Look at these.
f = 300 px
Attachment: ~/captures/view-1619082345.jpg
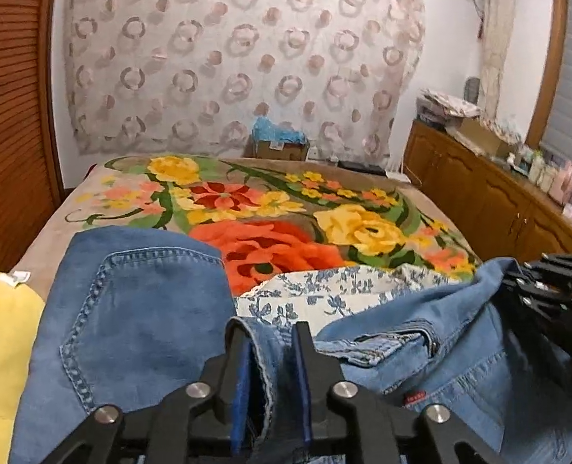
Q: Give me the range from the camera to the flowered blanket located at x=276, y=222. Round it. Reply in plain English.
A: About 0.9 m.
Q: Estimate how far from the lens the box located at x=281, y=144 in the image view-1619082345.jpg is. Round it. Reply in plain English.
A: 1.7 m.
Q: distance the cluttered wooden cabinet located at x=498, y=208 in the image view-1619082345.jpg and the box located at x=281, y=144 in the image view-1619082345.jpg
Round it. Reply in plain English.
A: 1.3 m or so.
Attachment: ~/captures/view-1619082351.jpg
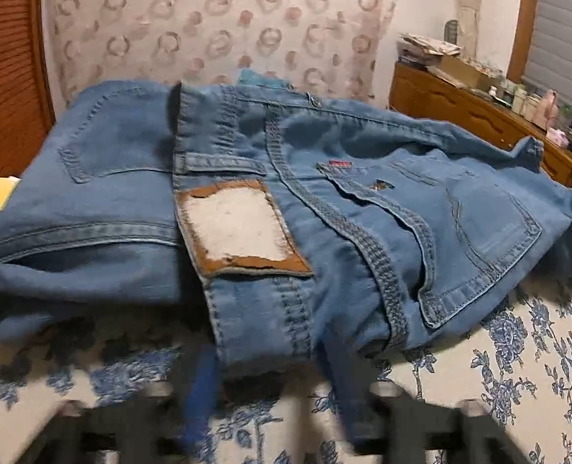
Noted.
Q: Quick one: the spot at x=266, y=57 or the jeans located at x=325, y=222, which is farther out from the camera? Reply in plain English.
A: Looks like the spot at x=266, y=57.
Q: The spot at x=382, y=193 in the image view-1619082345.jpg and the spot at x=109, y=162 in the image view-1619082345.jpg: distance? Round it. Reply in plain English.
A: That's roughly 1.1 m.
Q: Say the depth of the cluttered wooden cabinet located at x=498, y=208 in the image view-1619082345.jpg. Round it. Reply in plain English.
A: I'd say 1.3 m.
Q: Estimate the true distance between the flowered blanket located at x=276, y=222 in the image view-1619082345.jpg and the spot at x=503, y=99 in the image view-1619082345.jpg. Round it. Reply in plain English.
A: Estimated: 1.9 m.
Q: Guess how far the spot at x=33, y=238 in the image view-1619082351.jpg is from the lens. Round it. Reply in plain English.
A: Estimated at 0.1 m.
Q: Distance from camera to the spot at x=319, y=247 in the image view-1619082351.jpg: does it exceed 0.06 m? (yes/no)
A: Yes
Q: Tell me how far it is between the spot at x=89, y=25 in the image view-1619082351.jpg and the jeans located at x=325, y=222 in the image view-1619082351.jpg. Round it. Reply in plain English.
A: approx 2.1 m
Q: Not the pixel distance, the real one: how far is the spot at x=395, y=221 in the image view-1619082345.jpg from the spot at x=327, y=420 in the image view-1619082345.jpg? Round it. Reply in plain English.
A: Straight line: 1.1 m.
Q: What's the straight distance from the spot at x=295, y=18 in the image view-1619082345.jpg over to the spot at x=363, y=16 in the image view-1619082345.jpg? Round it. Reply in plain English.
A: Estimated: 0.4 m.
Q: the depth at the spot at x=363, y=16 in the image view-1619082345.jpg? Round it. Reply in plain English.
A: Its depth is about 1.5 m.
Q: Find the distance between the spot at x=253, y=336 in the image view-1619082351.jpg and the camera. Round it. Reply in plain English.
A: Estimated at 0.1 m.
